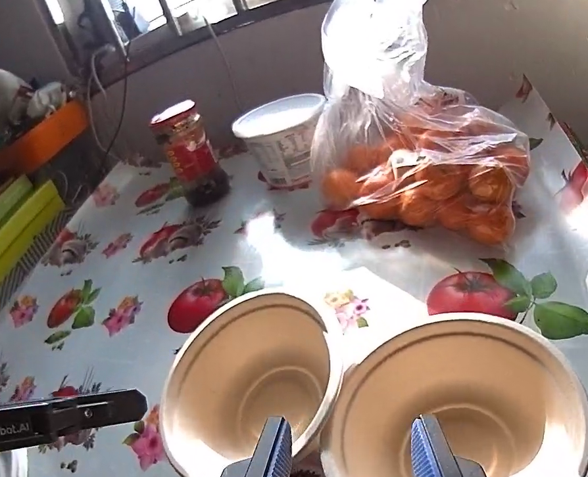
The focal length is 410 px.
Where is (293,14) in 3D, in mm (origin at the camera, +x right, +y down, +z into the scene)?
(-13, -366, 583)

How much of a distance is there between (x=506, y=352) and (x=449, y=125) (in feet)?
0.77

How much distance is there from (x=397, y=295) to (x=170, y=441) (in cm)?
19.6

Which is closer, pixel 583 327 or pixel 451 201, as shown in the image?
pixel 583 327

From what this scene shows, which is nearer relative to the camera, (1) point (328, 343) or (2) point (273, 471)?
(2) point (273, 471)

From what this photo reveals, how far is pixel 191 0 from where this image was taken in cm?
65.4

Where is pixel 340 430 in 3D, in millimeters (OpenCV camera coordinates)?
(21, 92, 179)

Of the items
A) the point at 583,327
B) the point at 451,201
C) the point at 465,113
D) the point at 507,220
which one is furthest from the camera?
the point at 465,113

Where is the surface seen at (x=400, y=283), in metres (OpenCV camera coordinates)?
(0.084, 0.035, 0.311)

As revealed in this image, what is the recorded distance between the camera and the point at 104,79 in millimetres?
749

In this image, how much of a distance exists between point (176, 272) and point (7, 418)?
304 millimetres

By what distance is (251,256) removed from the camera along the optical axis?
408mm

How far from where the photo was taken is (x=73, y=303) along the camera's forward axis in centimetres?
47.9

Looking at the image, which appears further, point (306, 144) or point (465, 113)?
point (306, 144)

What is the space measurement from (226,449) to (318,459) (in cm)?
6.3

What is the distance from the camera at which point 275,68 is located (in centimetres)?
64.6

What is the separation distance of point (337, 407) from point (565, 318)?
17.6cm

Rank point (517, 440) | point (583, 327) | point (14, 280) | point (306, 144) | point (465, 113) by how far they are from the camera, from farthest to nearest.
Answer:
1. point (14, 280)
2. point (306, 144)
3. point (465, 113)
4. point (583, 327)
5. point (517, 440)

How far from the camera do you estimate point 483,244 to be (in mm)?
314

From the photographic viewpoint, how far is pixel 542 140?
0.38 metres

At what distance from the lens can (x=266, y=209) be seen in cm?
47.9

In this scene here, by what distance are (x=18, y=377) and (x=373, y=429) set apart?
1.498 feet

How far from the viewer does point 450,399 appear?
208mm
